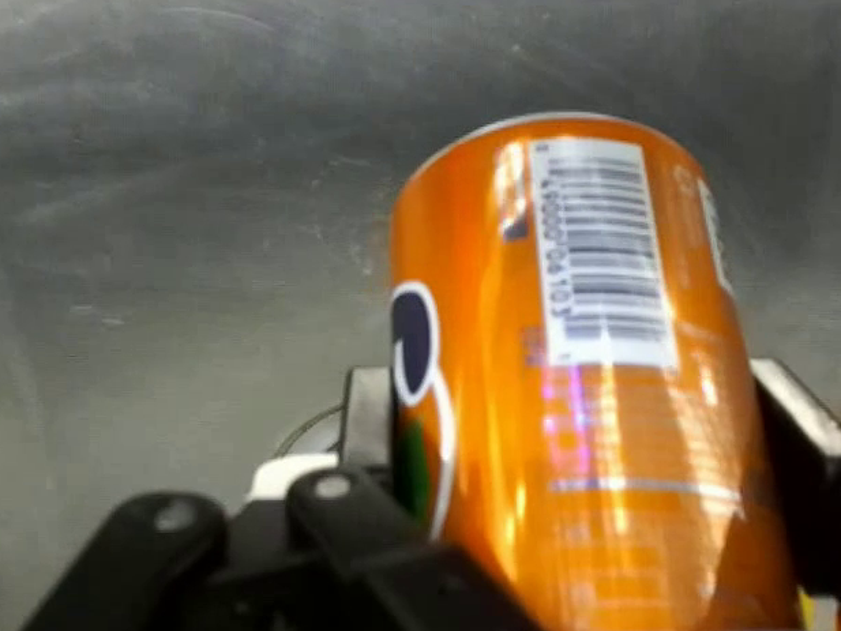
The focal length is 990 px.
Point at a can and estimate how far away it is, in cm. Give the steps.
Position in the image: (578, 376)
Endpoints: (396, 430), (746, 353)
Apparent size = √((746 - 396)² + (430 - 353)²) = 358 px
Real size ≈ 5.3 cm
Depth = focal length × real size / apparent size = 990 × 5.3 / 358 = 14.7 cm
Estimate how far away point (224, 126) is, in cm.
30.4
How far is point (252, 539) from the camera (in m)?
0.120
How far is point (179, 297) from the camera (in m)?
0.335
